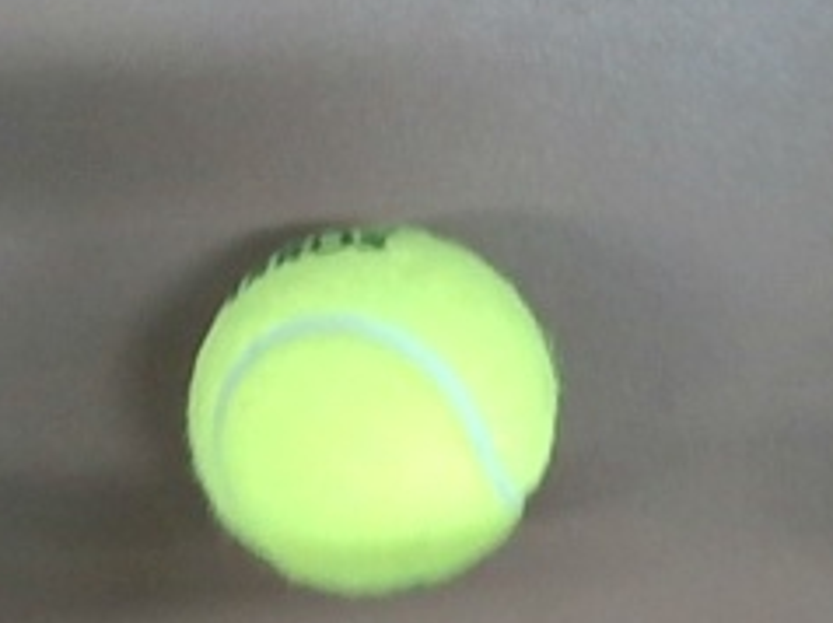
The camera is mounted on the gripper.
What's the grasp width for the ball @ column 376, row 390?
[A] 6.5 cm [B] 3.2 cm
[A]

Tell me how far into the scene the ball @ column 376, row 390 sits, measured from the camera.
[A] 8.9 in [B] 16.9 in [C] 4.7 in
[A]

